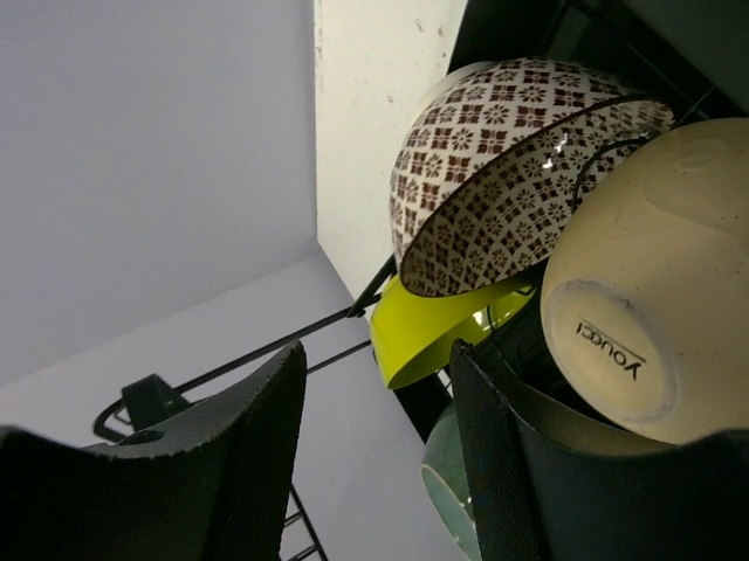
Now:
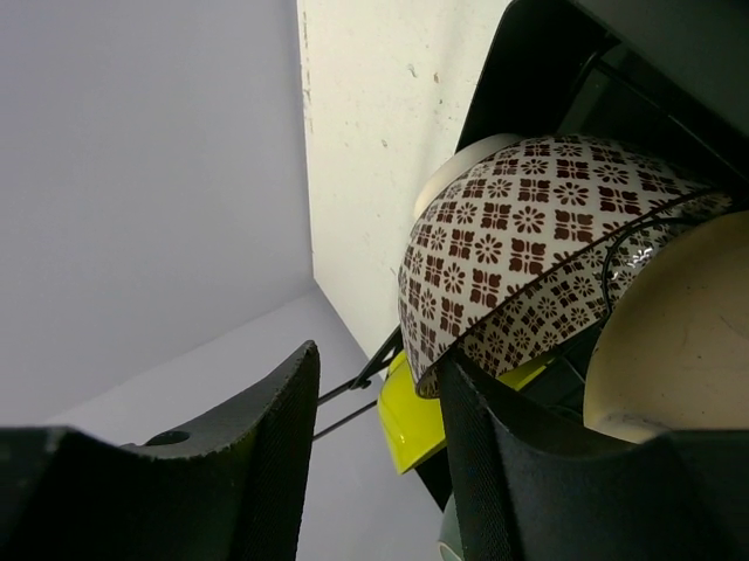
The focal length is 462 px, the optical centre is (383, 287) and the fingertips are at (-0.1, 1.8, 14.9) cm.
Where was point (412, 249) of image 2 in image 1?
[402, 152]
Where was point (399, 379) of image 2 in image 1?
[390, 297]
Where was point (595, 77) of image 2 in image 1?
[573, 17]
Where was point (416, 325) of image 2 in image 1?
[401, 212]
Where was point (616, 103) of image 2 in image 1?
[592, 42]
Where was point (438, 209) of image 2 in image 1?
[425, 116]
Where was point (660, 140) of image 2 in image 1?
[627, 74]
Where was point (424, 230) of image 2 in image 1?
[413, 134]
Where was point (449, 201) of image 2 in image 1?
[435, 108]
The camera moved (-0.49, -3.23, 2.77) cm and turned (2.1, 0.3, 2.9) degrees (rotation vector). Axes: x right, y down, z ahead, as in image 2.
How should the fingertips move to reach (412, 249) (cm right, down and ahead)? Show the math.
Match in image 1: (402, 152)
Lens distortion: small
Corrected for the turn = (402, 152) rotated by (-2.1, -0.3, -2.9) degrees = (393, 169)
Disparity in y = 169 - 249 = -80 px
Pixels from centre = 169 - 287 = -118 px
Depth = (focal length · move down - pixels from centre · move ahead) / disparity = (462 · (-3.23) - (-118) · 2.77) / (-80) = (-1492.26 - (-326.86)) / (-80) = -1165.4 / (-80) = 14.6 cm
Right of the camera = (x - centre x) · depth / focal length = (412 - 383) · 14.6 / 462 = 0.9 cm
Down from the camera = (y - centre y) · depth / focal length = (249 - 287) · 14.6 / 462 = -1.2 cm
Offset = (right, down, depth) - fingertips = (0.9, -1.2, 14.6) - (-0.1, 1.8, 14.9) = (1.0, -3.0, -0.3) cm
Between the fingers? no
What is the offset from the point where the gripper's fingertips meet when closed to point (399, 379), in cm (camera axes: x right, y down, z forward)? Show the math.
Match in image 1: (390, 297)
Lens distortion: small
Corrected for the turn = (390, 297) rotated by (-2.1, -0.3, -2.9) degrees = (389, 314)
Disparity in y = 314 - 379 = -65 px
Pixels from centre = 314 - 287 = 27 px
Depth = (focal length · move down - pixels from centre · move ahead) / disparity = (462 · (-3.23) - 27 · 2.77) / (-65) = (-1492.26 - 74.79) / (-65) = -1567.05 / (-65) = 24.1 cm
Right of the camera = (x - centre x) · depth / focal length = (399 - 383) · 24.1 / 462 = 0.8 cm
Down from the camera = (y - centre y) · depth / focal length = (379 - 287) · 24.1 / 462 = 4.8 cm
Offset = (right, down, depth) - fingertips = (0.8, 4.8, 24.1) - (-0.1, 1.8, 14.9) = (0.9, 3.0, 9.2) cm
Between the fingers? no
